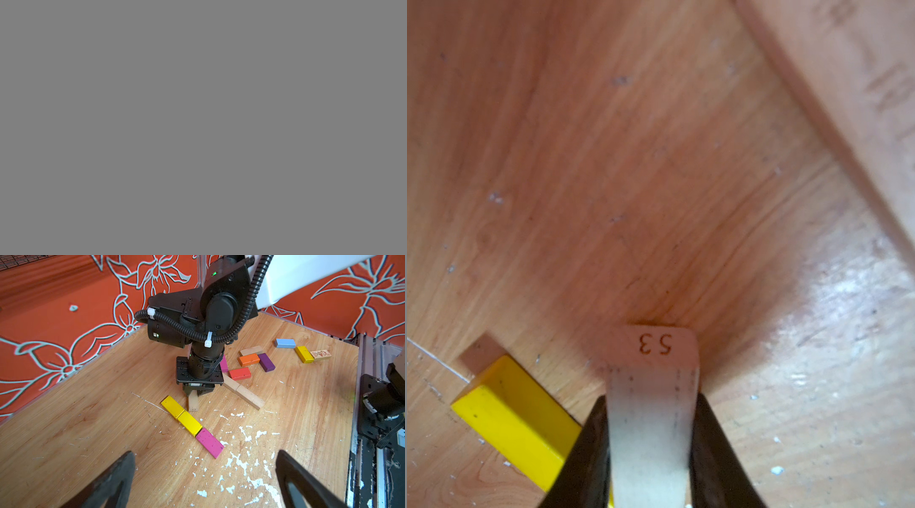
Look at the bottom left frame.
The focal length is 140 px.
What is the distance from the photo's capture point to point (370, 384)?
0.409 meters

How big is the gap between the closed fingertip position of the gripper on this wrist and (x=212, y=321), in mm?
154

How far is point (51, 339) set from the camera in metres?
0.387

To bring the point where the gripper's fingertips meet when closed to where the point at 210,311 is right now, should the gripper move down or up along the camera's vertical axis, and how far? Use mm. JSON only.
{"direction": "up", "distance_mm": 129}

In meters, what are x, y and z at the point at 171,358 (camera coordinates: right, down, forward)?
(-0.111, -0.059, 0.471)

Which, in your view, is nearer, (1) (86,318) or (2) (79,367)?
(1) (86,318)

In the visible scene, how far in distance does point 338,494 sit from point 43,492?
0.568 m

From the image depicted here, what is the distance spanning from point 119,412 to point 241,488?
1.065 feet

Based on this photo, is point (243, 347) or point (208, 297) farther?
point (243, 347)

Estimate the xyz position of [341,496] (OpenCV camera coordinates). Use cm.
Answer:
(26.1, 21.4, 27.2)

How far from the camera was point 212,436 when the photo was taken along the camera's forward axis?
321 mm

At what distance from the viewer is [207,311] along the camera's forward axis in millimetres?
183

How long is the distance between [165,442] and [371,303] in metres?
0.778

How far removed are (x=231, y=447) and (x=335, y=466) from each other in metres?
0.220

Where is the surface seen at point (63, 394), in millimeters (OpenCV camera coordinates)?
(-395, 45, 394)

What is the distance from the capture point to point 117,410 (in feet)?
1.210

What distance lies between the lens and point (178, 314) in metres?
0.203

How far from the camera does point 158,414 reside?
36.3 cm

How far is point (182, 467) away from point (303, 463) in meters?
0.258

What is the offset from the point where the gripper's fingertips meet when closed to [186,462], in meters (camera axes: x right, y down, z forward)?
(-0.038, 0.122, 0.208)

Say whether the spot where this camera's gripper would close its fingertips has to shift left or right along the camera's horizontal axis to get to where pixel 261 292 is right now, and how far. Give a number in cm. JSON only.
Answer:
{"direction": "right", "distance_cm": 6.2}

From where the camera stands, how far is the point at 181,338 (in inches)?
8.87

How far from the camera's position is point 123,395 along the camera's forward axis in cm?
39.2

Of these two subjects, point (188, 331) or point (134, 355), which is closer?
point (188, 331)

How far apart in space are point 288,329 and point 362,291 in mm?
239

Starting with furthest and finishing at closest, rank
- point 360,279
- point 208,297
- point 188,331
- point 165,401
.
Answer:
point 360,279
point 165,401
point 188,331
point 208,297

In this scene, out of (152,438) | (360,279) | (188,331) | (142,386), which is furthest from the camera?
(360,279)
